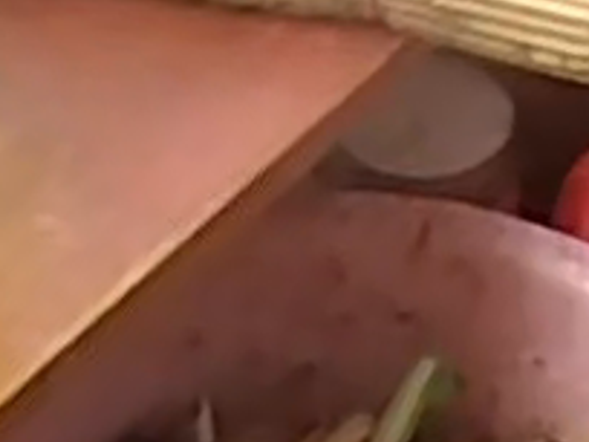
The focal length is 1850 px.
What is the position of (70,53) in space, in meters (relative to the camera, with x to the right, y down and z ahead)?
(-0.076, -0.057, 0.636)

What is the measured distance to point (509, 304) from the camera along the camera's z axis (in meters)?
0.729

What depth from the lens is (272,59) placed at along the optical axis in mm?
639

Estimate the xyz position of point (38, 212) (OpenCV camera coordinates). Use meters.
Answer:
(-0.079, -0.003, 0.581)

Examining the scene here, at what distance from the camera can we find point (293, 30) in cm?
64.1

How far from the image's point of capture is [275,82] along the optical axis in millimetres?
633

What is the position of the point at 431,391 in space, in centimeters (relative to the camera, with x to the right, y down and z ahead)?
(5.4, 6.7, 72.4)

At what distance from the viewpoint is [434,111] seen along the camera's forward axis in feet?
2.809

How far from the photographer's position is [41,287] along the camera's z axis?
21.98 inches

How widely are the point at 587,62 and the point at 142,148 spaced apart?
0.148 metres

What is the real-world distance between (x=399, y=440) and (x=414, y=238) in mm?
80

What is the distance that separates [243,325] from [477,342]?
3.72 inches

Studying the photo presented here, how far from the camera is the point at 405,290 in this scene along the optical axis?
0.744 meters

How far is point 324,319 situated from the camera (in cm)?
75.1

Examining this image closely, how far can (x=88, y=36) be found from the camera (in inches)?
25.27
